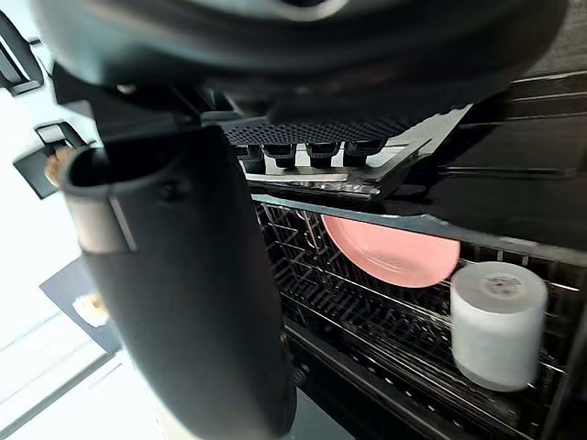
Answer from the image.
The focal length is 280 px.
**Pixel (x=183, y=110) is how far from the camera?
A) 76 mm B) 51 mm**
B

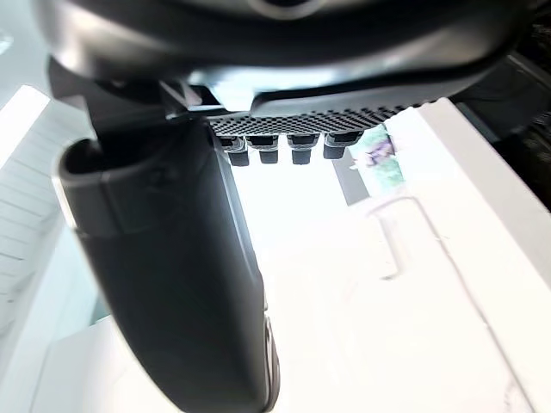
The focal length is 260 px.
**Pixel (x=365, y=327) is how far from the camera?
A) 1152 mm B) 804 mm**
B

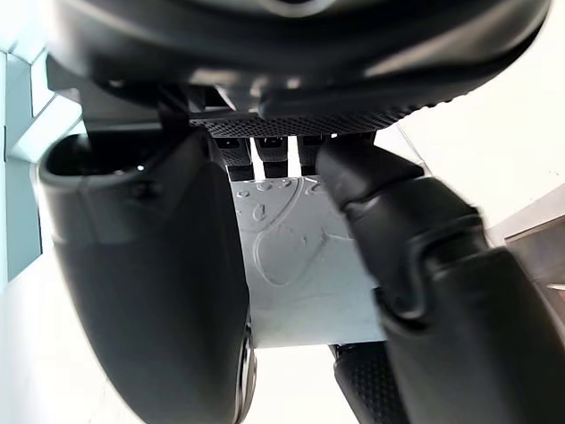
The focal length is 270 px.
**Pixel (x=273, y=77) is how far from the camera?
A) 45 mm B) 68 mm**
A

